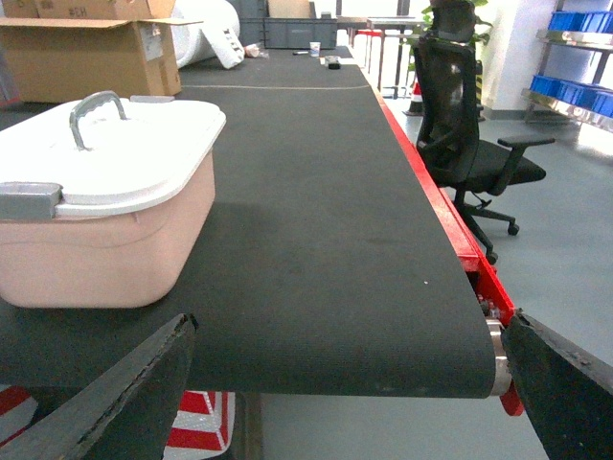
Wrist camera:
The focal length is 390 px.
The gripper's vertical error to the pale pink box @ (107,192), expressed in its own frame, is 5.6 centimeters down.
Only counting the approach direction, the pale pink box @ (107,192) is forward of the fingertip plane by 21.6 centimeters.
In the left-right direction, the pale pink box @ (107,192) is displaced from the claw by 18.3 centimeters to the left.
